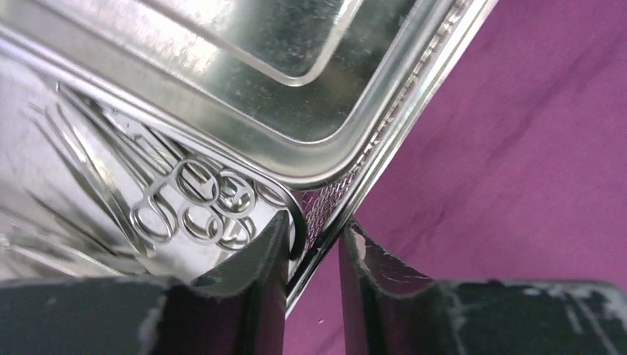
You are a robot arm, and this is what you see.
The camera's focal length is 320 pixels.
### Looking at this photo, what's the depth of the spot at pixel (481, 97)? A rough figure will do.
In this image, the depth of the spot at pixel (481, 97) is roughly 16cm.

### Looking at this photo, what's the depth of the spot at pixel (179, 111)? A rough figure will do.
In this image, the depth of the spot at pixel (179, 111) is roughly 17cm.

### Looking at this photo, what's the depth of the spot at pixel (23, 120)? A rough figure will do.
In this image, the depth of the spot at pixel (23, 120) is roughly 17cm.

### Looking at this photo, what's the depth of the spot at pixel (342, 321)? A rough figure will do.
In this image, the depth of the spot at pixel (342, 321) is roughly 22cm.

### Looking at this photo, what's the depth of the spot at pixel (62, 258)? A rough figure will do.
In this image, the depth of the spot at pixel (62, 258) is roughly 20cm.

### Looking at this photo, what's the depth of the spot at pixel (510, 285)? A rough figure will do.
In this image, the depth of the spot at pixel (510, 285) is roughly 3cm.

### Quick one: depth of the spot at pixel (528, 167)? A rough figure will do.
The range from the camera to the spot at pixel (528, 167) is 17cm.

